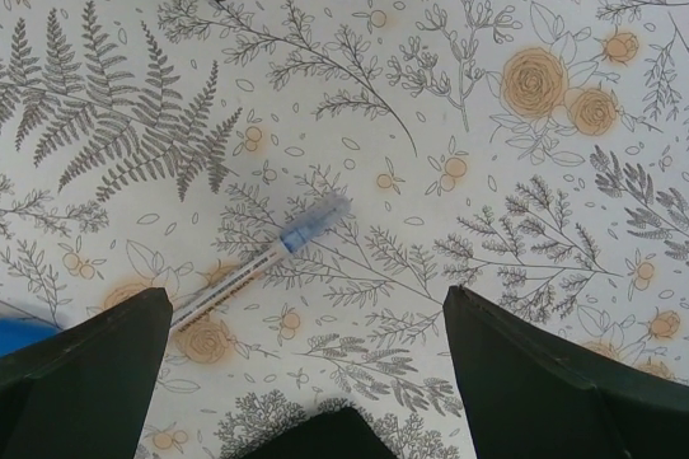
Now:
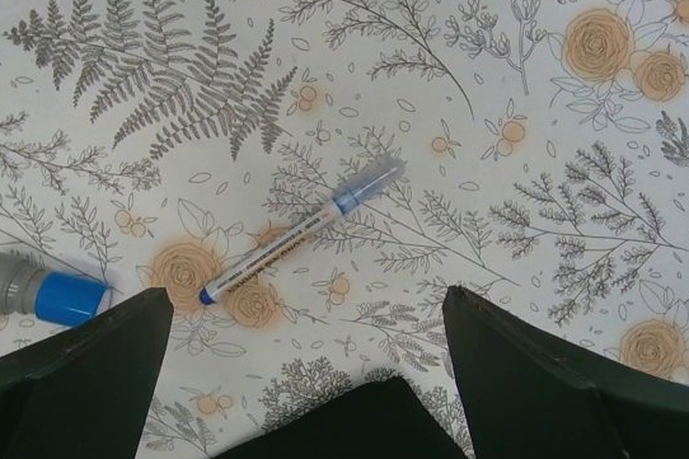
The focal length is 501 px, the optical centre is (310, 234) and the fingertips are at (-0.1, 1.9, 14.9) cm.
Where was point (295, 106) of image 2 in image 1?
[241, 146]
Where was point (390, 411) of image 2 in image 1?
[347, 438]
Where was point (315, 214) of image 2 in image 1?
[264, 253]
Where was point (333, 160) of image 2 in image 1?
[280, 199]
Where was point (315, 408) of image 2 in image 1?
[271, 439]
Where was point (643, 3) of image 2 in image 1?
[575, 42]
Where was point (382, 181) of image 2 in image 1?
[329, 219]
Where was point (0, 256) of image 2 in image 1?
out of view
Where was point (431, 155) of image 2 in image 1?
[376, 192]
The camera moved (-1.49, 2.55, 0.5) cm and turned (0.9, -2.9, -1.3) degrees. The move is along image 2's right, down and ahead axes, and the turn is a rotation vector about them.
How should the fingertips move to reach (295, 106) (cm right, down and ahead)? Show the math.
In image 1: (241, 146)
Lens distortion: small
Without the rotation = (241, 146) rotated by (-0.9, 2.9, 1.3) degrees = (269, 153)
Parallax in y = 153 - 106 = 47 px
Pixels from centre = 153 - 234 = -81 px
Depth = (focal length * move down - pixels from centre * move ahead) / parallax = (501 * 2.55 - (-81) * 0.5) / 47 = (1277.55 - (-40.5)) / 47 = 1318.05 / 47 = 28.0 cm
Right of the camera = (x - centre x) * depth / focal length = (295 - 310) * 28.0 / 501 = -0.8 cm
Down from the camera = (y - centre y) * depth / focal length = (106 - 234) * 28.0 / 501 = -7.2 cm
From the fingertips = (right, down, depth) - fingertips = (-0.8, -7.2, 28.0) - (-0.1, 1.9, 14.9) = (-0.7, -9.1, 13.1) cm
Would the fingertips close on that exact spot? no
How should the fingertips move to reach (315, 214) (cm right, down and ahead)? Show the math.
In image 1: (264, 253)
Lens distortion: small
Without the rotation = (264, 253) rotated by (-0.9, 2.9, 1.3) degrees = (289, 260)
Parallax in y = 260 - 214 = 46 px
Pixels from centre = 260 - 234 = 26 px
Depth = (focal length * move down - pixels from centre * move ahead) / parallax = (501 * 2.55 - 26 * 0.5) / 46 = (1277.55 - 13) / 46 = 1264.55 / 46 = 27.5 cm
Right of the camera = (x - centre x) * depth / focal length = (315 - 310) * 27.5 / 501 = 0.3 cm
Down from the camera = (y - centre y) * depth / focal length = (214 - 234) * 27.5 / 501 = -1.1 cm
From the fingertips = (right, down, depth) - fingertips = (0.3, -1.1, 27.5) - (-0.1, 1.9, 14.9) = (0.4, -3.0, 12.6) cm
Would the fingertips close on that exact spot? no
